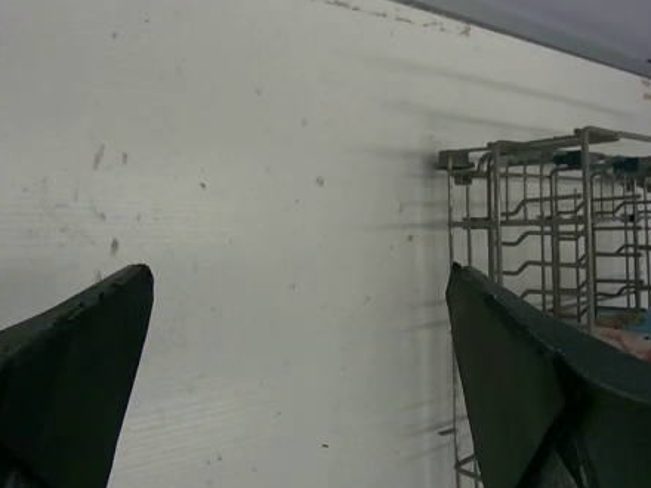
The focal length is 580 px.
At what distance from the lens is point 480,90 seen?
56.2 cm

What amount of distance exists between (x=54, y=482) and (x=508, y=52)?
1.958ft

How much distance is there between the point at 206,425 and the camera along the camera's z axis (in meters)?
0.391

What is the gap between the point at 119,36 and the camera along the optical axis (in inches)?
13.70

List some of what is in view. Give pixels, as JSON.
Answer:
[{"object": "rack", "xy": [583, 215]}]

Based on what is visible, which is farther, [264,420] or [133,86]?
[264,420]

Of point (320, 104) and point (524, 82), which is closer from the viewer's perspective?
point (320, 104)

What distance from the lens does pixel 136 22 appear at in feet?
1.164

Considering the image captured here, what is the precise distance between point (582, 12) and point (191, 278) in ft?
1.759

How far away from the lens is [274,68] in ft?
1.369

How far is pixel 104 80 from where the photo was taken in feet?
1.128

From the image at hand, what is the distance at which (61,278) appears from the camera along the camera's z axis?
0.333m

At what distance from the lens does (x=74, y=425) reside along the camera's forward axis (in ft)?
0.338

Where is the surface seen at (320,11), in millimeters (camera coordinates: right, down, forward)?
(-4, -183, 441)

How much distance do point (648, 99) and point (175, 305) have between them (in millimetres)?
728

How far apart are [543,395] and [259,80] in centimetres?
36.3

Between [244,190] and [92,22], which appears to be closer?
[92,22]

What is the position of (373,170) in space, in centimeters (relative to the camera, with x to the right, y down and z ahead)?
(4.0, -6.1, 47.8)
